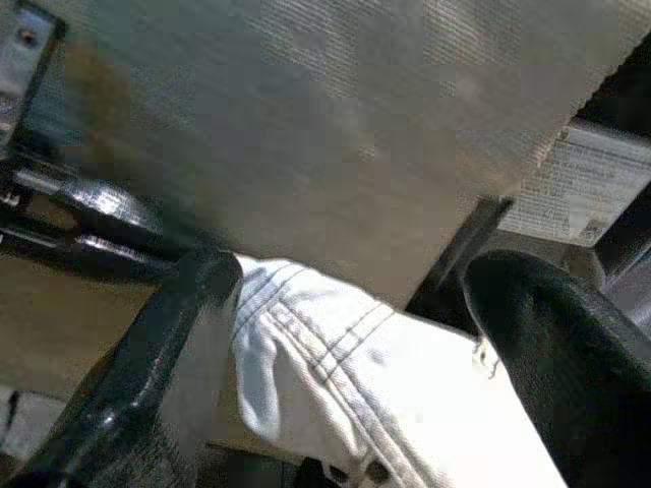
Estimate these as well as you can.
Query: distance between the white garment near (347, 375) and point (418, 144) in centimetres?
Result: 9.4cm.
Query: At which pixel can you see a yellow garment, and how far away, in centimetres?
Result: No yellow garment in view, so I can't say.
Query: Point (426, 216) or point (222, 18), which one's closer?
Result: Point (222, 18).
Query: At what distance from the camera does point (440, 89) appear in centimetres?
Result: 15.3cm.
